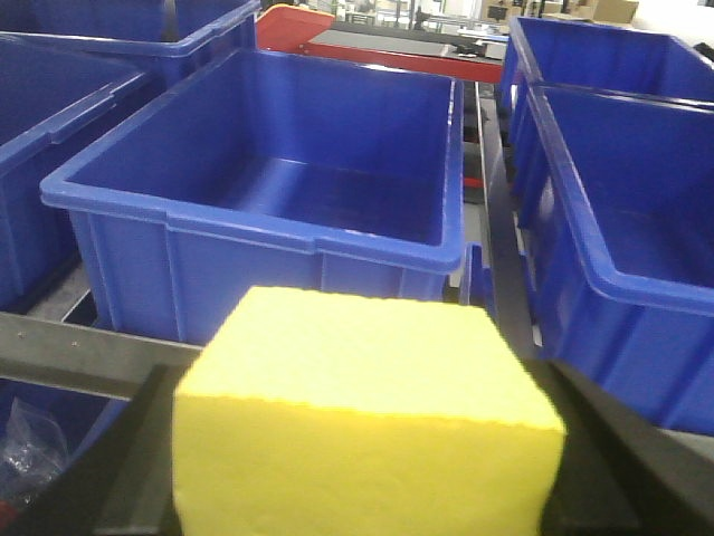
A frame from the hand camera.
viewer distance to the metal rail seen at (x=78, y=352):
55.2 cm
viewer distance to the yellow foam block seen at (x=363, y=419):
7.5 cm
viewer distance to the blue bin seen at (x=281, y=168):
85.3 cm
